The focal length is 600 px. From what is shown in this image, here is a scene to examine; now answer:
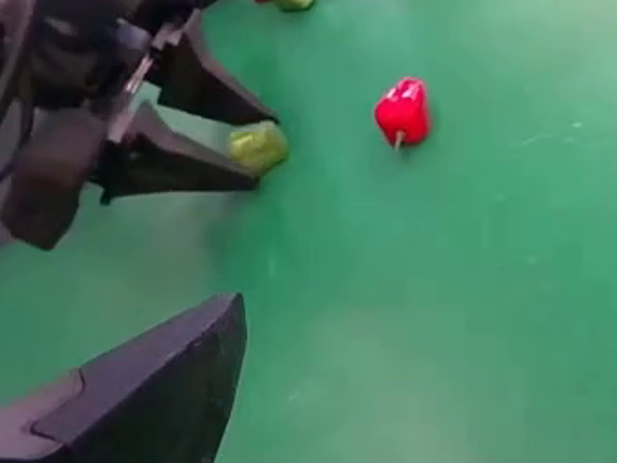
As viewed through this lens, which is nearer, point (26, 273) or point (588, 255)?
point (588, 255)

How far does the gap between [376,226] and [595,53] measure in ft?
0.50

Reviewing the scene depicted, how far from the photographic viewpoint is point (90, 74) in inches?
12.23

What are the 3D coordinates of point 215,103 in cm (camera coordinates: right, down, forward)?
(-5.3, -7.5, 36.5)

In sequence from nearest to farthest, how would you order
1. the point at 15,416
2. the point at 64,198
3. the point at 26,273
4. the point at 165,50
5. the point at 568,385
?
the point at 15,416 < the point at 568,385 < the point at 64,198 < the point at 165,50 < the point at 26,273

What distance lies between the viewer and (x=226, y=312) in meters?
0.10

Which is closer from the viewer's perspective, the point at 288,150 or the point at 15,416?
the point at 15,416

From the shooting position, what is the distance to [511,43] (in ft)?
1.12

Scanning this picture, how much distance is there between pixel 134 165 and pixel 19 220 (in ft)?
0.20

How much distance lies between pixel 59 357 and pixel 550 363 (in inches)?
10.24

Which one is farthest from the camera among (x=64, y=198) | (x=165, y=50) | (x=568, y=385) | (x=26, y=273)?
(x=26, y=273)

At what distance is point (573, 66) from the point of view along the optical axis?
30.4cm

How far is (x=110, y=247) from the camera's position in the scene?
0.39m

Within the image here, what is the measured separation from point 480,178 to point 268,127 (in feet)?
0.44

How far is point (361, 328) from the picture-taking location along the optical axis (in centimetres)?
26.5

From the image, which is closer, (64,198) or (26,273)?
(64,198)

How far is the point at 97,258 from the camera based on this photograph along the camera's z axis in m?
0.39

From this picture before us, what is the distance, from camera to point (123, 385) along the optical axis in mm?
74

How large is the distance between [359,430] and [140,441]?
0.570 ft

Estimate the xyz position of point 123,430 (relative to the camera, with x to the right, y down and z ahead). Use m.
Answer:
(-0.020, 0.022, 0.071)

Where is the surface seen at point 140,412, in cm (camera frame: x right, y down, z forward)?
(-1.9, 2.1, 7.4)

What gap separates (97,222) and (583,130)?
307 millimetres

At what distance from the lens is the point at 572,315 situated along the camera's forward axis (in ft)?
0.72
